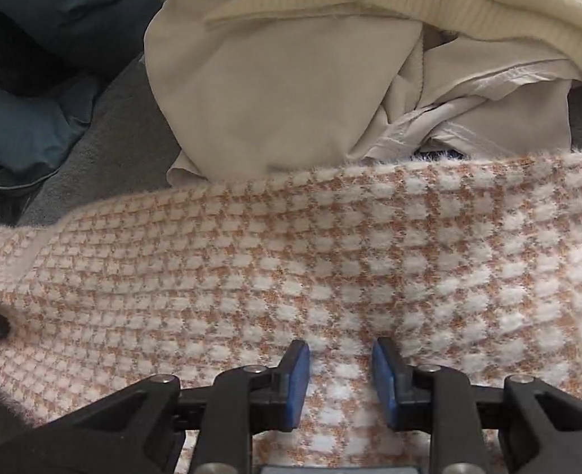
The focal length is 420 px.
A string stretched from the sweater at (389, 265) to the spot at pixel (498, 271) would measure 3.8cm.
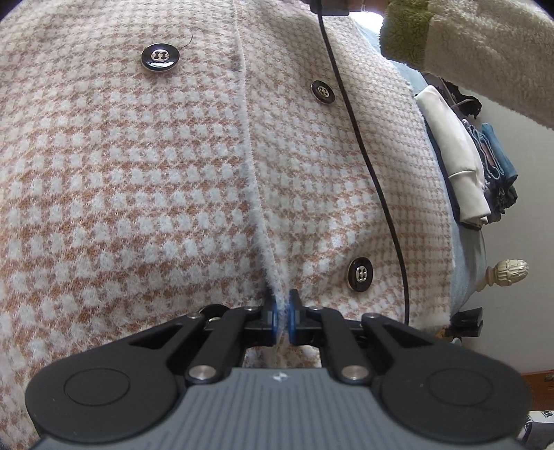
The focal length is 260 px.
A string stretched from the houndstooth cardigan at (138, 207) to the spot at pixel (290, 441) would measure 12.1cm.
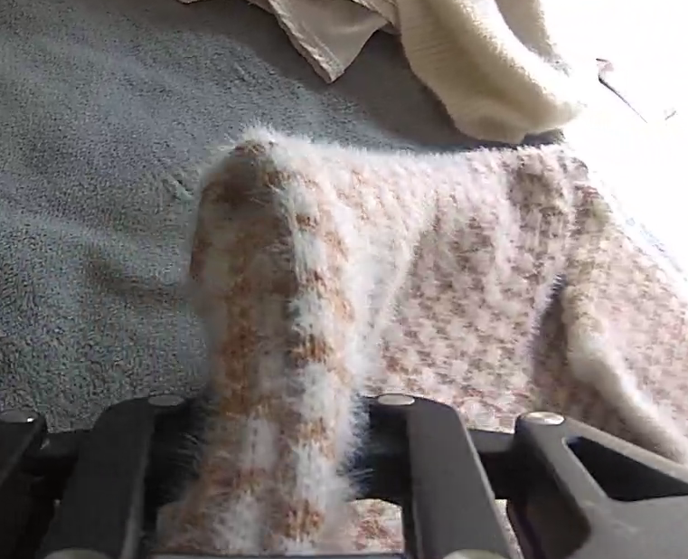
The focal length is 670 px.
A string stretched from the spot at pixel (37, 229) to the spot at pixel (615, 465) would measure 22.8cm.
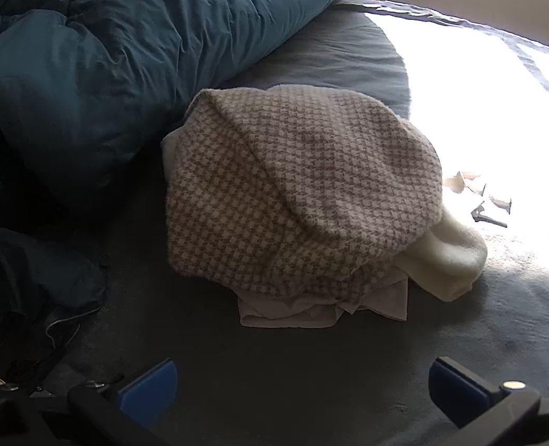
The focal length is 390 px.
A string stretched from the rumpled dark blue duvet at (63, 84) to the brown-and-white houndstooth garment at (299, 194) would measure 34.9cm.
